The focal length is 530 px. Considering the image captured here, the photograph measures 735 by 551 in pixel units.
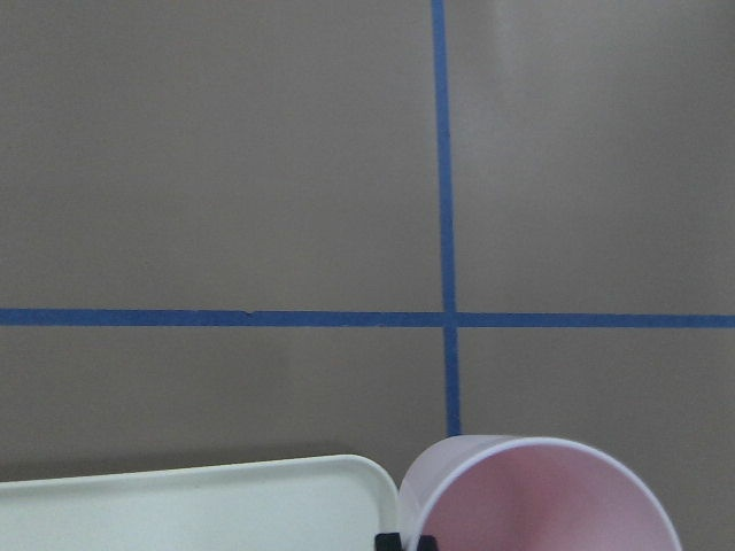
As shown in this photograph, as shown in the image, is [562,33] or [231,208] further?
[562,33]

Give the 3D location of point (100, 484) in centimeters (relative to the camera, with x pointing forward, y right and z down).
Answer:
(29.4, -14.8, 11.4)

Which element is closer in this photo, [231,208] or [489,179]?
[231,208]

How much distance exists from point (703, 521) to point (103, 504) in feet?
1.293

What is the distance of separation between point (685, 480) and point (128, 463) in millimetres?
371

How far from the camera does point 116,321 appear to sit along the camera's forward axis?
12.43 inches

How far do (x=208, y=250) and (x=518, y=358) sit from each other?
219 mm

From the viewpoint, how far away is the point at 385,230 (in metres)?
0.365

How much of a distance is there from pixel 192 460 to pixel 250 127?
0.701 ft

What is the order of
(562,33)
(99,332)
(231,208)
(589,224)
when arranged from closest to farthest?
(99,332) → (231,208) → (589,224) → (562,33)

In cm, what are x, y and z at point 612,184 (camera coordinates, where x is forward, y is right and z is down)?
(41.4, 19.0, -7.3)

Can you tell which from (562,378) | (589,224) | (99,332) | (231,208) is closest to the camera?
(99,332)

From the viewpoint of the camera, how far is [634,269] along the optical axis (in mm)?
404

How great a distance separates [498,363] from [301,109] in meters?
0.221

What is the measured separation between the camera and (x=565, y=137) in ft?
1.356

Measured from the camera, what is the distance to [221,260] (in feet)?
1.104

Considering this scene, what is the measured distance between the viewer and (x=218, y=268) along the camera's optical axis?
1.099 feet

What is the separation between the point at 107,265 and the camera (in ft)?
1.052

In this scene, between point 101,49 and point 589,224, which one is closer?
point 101,49

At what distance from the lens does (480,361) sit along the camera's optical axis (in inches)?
14.24

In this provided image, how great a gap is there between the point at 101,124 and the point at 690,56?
47.4 centimetres

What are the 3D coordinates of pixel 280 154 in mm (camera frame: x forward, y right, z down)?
(359, -59, -84)

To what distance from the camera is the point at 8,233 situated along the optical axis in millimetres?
312
